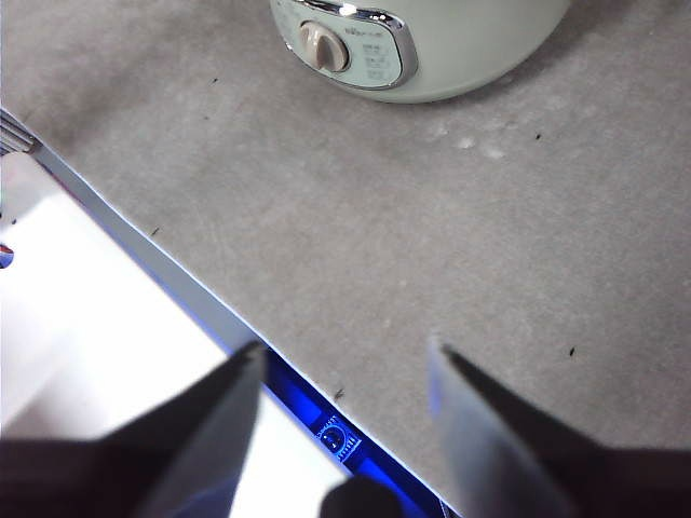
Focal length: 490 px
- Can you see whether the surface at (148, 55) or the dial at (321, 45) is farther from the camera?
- the surface at (148, 55)
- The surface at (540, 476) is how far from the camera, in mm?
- 74 mm
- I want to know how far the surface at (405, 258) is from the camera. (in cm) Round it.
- 37 cm
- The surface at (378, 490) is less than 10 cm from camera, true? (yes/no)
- no
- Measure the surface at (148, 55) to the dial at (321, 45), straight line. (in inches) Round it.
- 10 in
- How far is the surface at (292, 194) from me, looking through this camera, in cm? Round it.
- 41 cm
